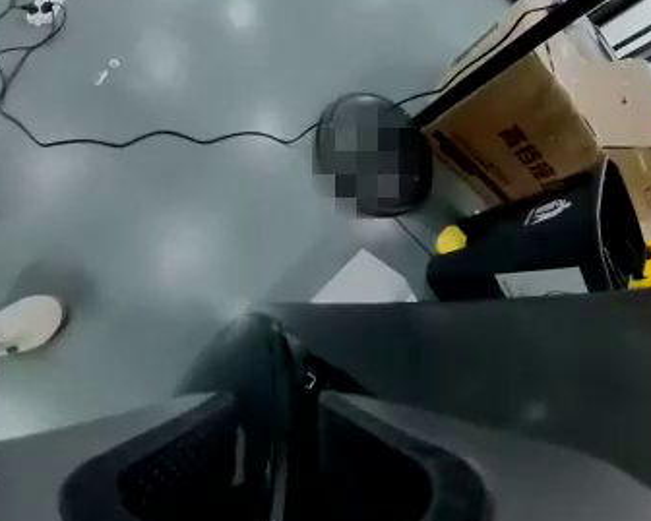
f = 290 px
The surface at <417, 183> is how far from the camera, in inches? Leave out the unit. 35.6
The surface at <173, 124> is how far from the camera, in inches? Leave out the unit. 25.9
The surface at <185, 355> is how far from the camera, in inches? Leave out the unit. 24.3
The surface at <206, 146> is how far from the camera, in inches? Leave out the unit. 27.2
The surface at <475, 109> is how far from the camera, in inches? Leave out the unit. 31.0
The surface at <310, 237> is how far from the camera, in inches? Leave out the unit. 30.9
